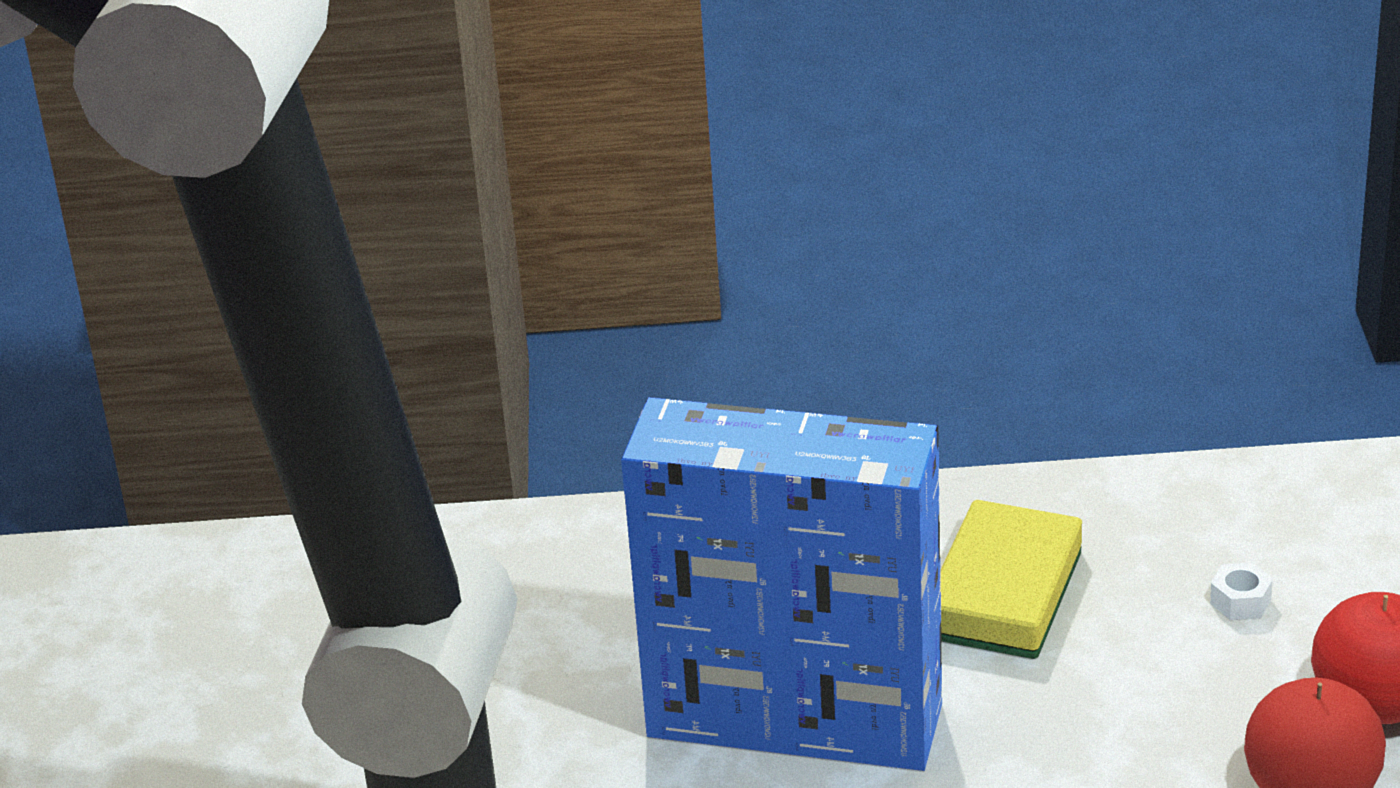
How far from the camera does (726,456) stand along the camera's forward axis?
1.630 meters

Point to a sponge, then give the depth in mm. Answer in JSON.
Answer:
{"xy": [1007, 577], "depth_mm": 1809}

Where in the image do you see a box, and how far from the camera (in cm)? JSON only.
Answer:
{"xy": [787, 580], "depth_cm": 165.7}

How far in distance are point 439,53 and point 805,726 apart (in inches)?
36.48

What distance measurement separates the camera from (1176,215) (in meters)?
3.309

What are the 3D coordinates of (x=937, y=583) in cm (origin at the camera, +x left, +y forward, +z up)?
(-13.3, 169.6, -10.6)

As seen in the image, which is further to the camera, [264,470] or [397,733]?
[264,470]

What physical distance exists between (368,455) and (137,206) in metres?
1.149

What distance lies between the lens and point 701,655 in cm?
170.5

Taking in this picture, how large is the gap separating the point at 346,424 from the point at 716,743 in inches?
15.60

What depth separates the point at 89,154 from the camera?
2.512m

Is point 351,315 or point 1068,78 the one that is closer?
point 351,315

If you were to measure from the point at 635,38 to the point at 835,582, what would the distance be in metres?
1.422

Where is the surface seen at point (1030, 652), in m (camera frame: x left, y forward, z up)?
(-0.195, 1.786, -0.153)

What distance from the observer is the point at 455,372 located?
2.657 m

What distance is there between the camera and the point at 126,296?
2.596 metres

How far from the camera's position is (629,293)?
10.391 ft

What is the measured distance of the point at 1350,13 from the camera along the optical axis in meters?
3.647

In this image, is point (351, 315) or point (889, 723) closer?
point (351, 315)
